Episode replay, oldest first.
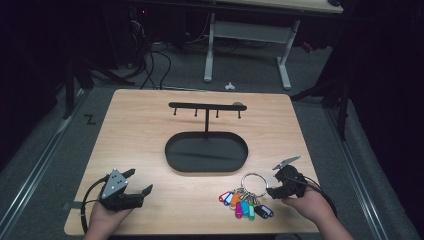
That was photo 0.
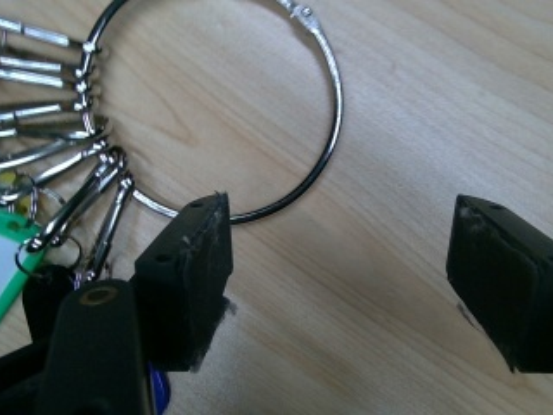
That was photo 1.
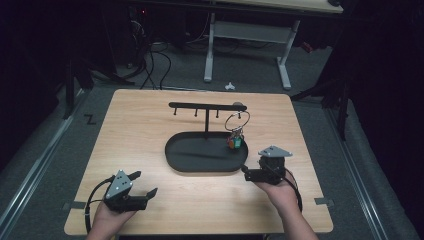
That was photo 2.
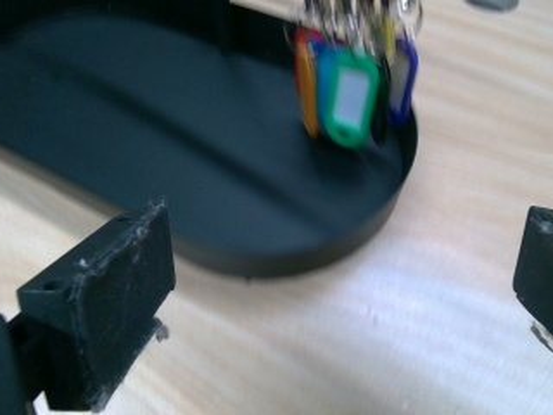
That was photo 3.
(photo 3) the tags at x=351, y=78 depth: 0.171 m.
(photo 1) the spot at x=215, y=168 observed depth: 0.134 m.
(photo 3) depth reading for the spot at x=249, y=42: 0.256 m.
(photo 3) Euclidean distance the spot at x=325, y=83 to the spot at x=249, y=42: 0.102 m.
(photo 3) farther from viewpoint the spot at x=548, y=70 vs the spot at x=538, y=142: The spot at x=548, y=70.
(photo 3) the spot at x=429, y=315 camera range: 0.165 m.
